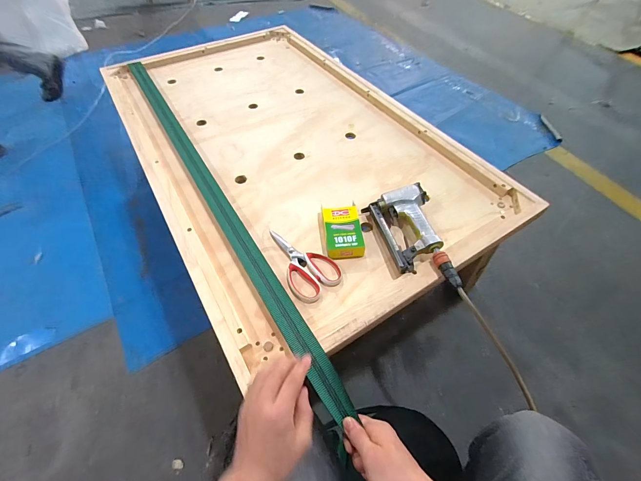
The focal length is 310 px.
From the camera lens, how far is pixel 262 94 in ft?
3.298

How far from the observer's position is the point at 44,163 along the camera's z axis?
1316 mm

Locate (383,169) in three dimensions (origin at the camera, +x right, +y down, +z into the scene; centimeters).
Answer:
(16.4, -18.5, 79.2)

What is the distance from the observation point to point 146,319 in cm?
90.0

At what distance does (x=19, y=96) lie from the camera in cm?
150.7

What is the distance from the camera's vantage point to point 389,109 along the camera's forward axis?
918 millimetres

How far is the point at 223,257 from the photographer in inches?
24.60

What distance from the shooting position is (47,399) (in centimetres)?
79.0

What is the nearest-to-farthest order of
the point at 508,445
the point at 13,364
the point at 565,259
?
the point at 508,445 < the point at 13,364 < the point at 565,259

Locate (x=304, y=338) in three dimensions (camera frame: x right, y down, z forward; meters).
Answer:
(-0.027, 0.162, 0.504)

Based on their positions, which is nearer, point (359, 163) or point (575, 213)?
point (359, 163)

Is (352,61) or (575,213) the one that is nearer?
(575,213)

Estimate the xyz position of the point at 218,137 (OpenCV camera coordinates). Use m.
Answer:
(-0.289, -0.293, 0.866)

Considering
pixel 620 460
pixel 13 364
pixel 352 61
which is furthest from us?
pixel 352 61

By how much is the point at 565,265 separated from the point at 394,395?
2.485ft

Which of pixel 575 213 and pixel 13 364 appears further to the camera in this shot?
pixel 575 213

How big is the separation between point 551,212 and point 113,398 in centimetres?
152.9

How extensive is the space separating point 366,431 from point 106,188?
4.355ft

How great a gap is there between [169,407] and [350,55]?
6.756 feet

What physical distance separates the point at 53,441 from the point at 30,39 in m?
2.123

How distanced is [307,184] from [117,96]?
0.698 metres

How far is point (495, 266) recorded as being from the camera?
1.035 metres

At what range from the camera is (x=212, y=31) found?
7.040 feet
